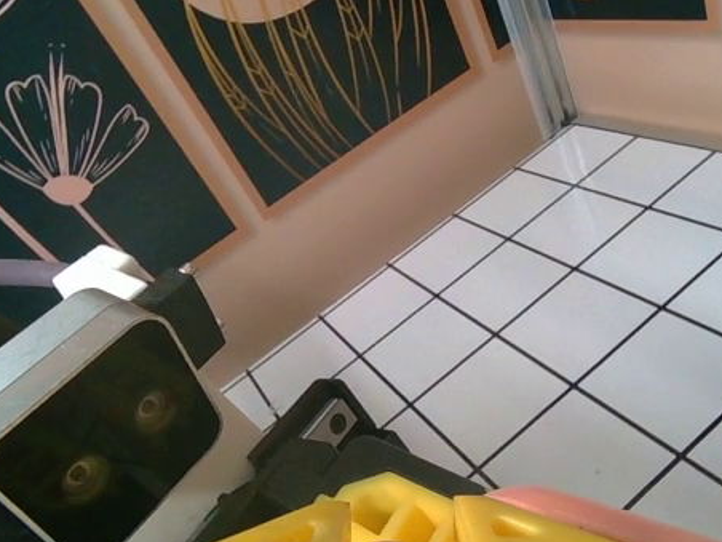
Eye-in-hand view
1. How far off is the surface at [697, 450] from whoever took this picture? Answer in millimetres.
394 millimetres.
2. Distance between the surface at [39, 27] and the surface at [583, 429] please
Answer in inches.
22.7 inches.
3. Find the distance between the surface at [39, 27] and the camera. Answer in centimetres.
58.5 centimetres.
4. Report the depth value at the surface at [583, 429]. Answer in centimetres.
44.6 centimetres.
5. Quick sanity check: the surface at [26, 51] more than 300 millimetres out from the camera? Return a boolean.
True
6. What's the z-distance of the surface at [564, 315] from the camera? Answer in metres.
0.543 metres.
